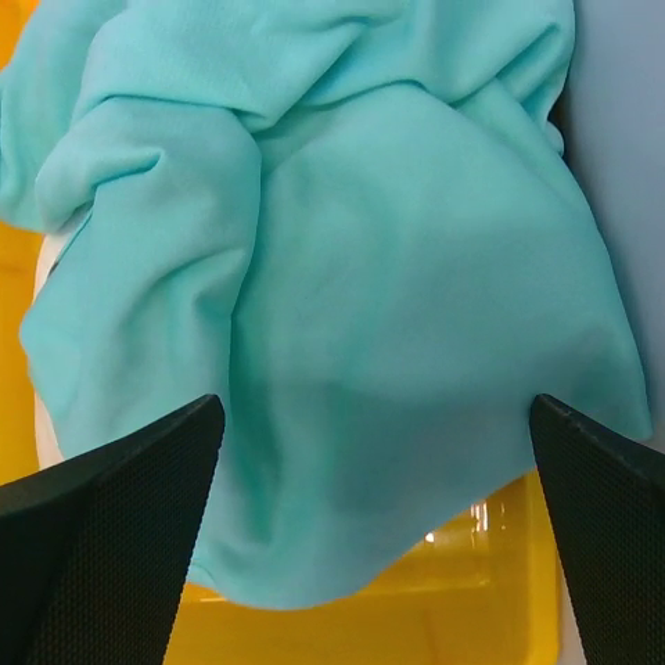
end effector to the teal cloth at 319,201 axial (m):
0.055
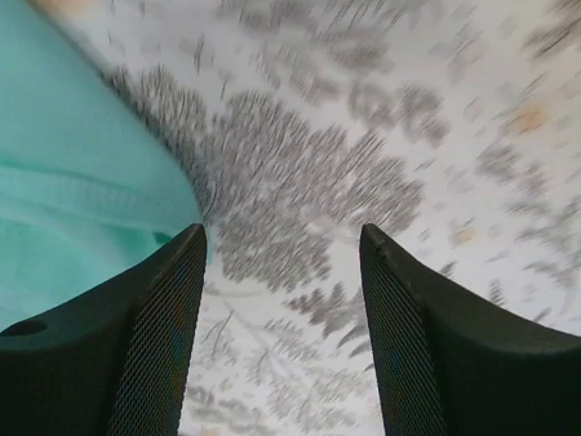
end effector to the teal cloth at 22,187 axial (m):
0.030
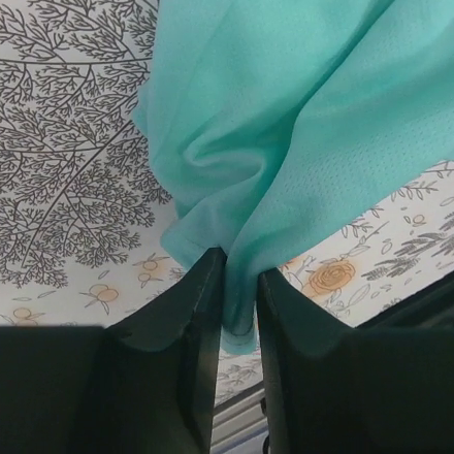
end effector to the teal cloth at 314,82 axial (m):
0.031
